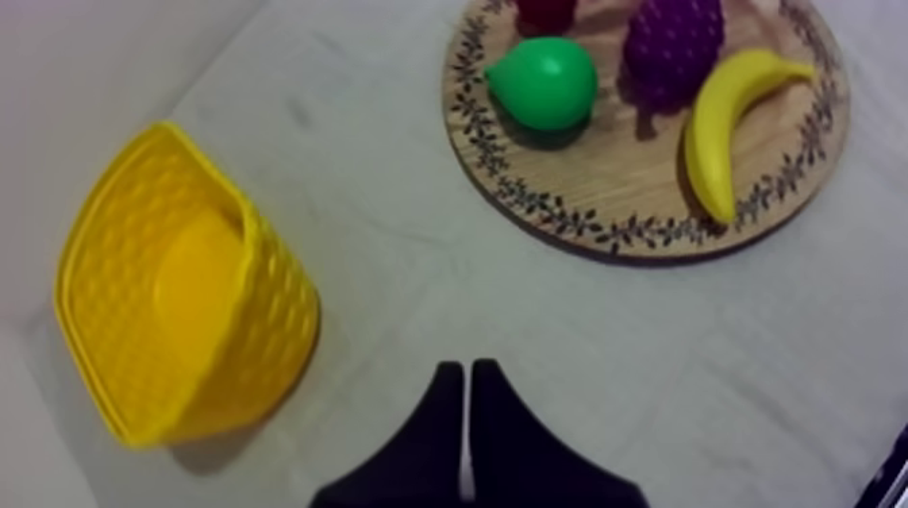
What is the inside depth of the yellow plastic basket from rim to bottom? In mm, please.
111
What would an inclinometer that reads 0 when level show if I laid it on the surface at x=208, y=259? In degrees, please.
2
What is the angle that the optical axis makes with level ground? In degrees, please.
64
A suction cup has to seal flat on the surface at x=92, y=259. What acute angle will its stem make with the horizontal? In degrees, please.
6
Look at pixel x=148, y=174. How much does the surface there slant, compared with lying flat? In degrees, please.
82
